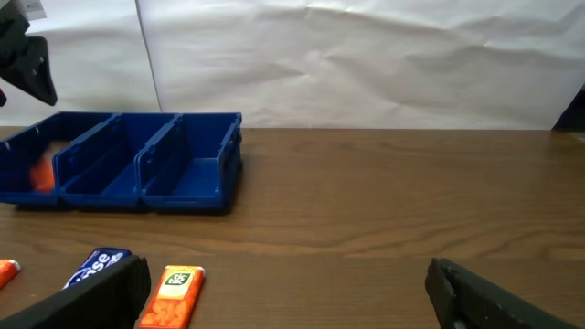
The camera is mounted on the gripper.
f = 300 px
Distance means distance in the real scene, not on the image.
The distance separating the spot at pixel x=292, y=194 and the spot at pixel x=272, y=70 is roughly 25cm.
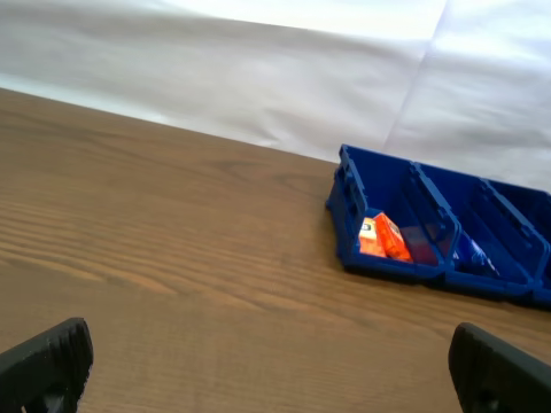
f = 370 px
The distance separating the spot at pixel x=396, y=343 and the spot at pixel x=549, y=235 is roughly 30cm.
